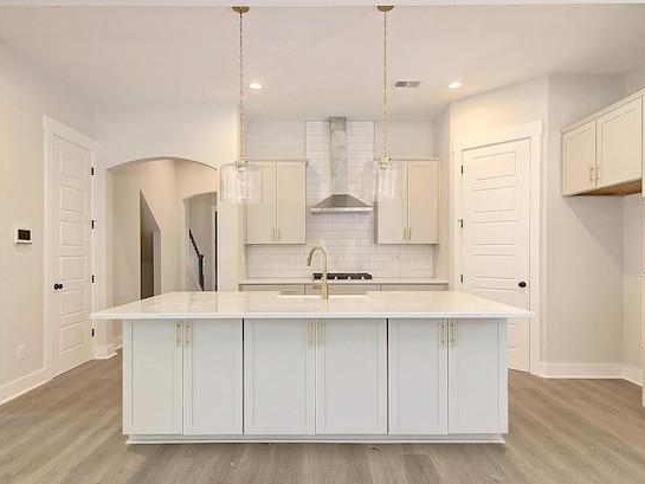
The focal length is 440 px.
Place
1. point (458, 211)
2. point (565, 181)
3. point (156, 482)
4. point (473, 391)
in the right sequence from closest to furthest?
point (156, 482), point (473, 391), point (565, 181), point (458, 211)

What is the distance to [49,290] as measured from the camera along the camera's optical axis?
13.8 ft

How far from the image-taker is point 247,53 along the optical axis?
3808 mm

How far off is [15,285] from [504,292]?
462 centimetres

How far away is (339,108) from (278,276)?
226 centimetres

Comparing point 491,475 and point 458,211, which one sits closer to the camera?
point 491,475

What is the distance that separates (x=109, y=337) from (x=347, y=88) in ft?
13.0

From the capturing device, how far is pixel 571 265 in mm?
4332

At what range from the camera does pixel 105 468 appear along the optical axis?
2.49 m

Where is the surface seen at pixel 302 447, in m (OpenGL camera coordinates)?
(-0.13, -1.28, -2.74)

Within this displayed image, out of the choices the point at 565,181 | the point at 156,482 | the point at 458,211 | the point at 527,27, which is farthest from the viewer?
the point at 458,211

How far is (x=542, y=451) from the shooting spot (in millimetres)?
2711

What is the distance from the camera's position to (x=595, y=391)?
12.8 ft

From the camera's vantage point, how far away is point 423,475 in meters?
2.41

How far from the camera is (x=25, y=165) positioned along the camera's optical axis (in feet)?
12.8

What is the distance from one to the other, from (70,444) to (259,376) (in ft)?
4.26

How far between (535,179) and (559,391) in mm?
2016

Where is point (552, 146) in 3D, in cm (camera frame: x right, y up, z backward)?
(226, 94, -438)

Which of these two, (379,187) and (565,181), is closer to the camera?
(379,187)

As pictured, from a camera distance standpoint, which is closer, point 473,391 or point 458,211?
point 473,391

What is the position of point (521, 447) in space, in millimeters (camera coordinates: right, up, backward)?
(1234, -1279, -2754)

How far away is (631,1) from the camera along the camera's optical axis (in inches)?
99.6

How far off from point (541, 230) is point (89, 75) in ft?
15.4
